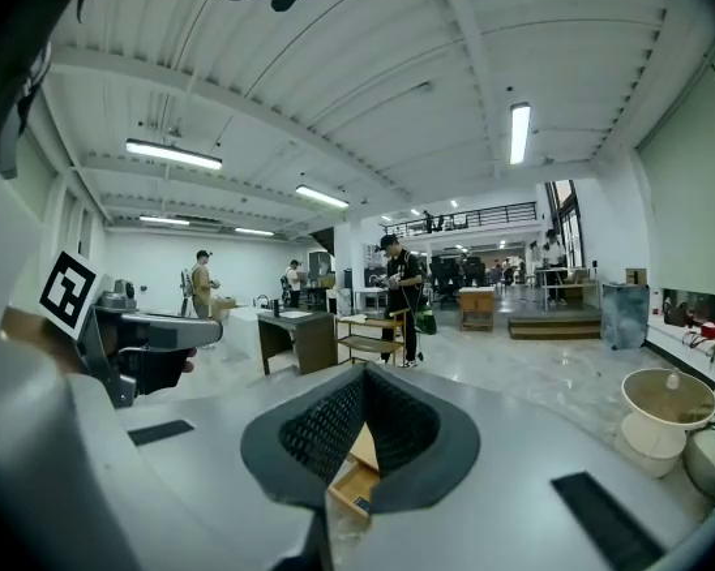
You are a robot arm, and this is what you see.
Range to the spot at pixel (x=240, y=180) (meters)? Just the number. 2.90
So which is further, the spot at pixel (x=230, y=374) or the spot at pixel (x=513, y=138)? spot at pixel (x=230, y=374)
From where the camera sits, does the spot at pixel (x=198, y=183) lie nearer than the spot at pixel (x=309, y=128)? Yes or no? No.
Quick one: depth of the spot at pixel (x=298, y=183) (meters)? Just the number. 3.25
